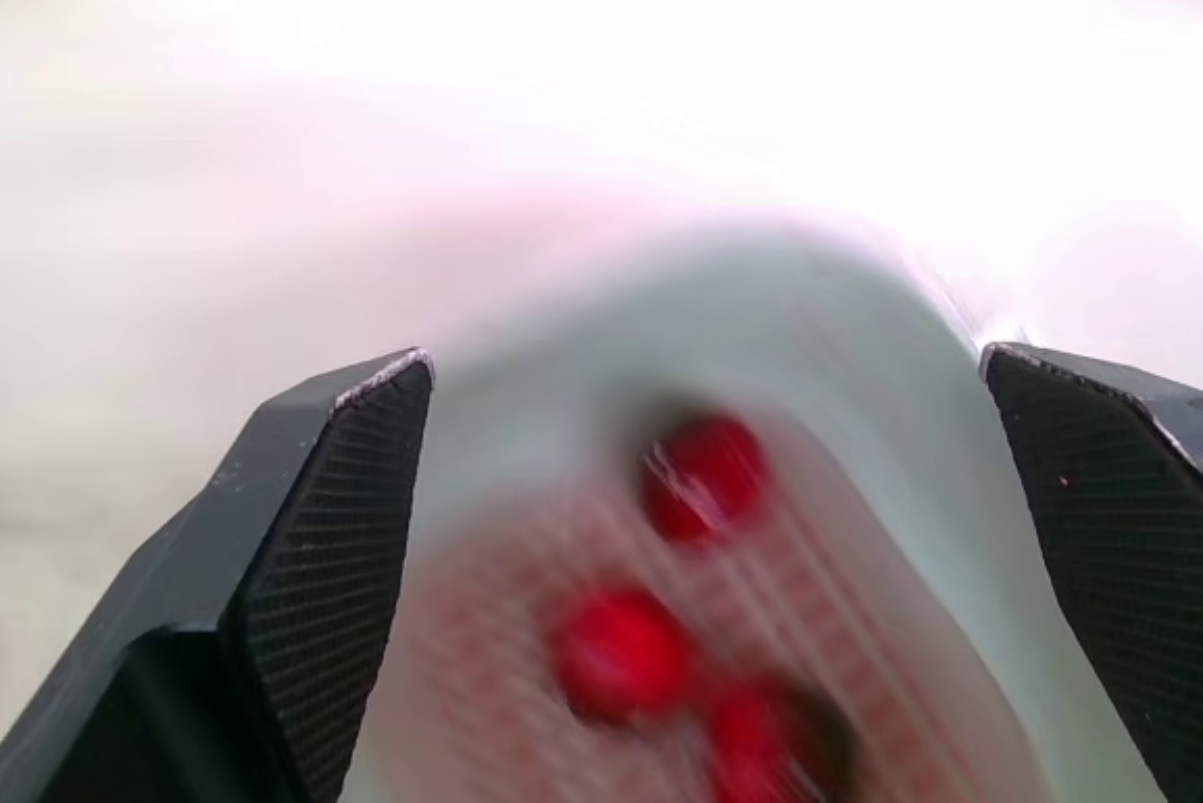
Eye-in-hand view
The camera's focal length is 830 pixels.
Set the gripper width for the fruit at column 620, row 651: how wide is it in centimeters? Digits only.
Answer:
3.1
Quick one: depth of the glossy red cherry at column 782, row 743 in centimeters? Digits only.
Answer:
16.8
